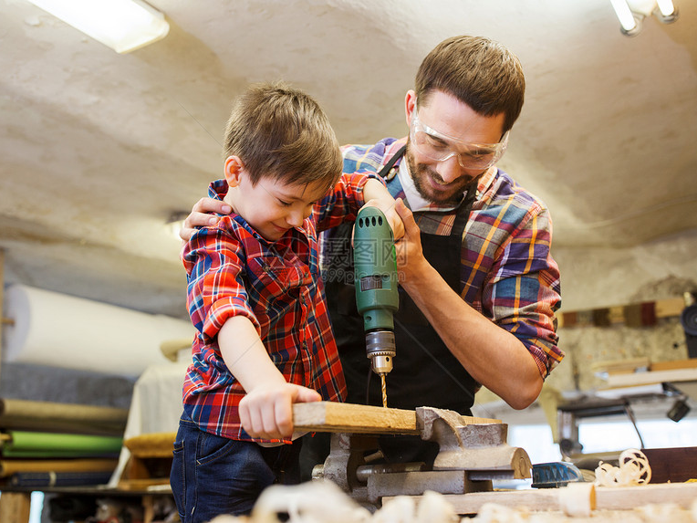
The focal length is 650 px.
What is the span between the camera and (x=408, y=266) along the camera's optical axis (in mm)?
1532

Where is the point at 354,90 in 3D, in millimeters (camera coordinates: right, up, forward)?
(28, 828, 3142)

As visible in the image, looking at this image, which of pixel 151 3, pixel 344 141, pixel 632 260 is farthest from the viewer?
pixel 632 260

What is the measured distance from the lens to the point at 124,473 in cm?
515

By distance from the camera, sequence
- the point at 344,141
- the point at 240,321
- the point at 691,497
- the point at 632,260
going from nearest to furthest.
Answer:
the point at 691,497, the point at 240,321, the point at 344,141, the point at 632,260

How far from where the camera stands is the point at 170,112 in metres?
3.27

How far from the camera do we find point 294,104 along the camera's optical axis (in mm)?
1427

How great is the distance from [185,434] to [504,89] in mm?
1099

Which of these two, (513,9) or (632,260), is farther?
(632,260)

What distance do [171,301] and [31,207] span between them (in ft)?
8.62

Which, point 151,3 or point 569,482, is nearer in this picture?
point 569,482

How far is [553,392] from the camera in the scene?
580cm

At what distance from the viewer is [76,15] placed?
2405mm

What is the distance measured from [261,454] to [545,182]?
3.42m

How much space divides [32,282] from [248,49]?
166 inches

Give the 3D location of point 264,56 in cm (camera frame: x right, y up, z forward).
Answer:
(-37, 90, 282)

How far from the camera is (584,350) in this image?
5.73 meters

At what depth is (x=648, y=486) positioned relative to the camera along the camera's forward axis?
0.88 meters

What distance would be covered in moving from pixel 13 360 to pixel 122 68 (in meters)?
3.06

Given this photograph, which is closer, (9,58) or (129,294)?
(9,58)

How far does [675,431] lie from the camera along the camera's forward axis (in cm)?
574

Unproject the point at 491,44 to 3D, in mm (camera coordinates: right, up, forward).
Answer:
(371, 564, 1687)

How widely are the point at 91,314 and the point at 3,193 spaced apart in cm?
149
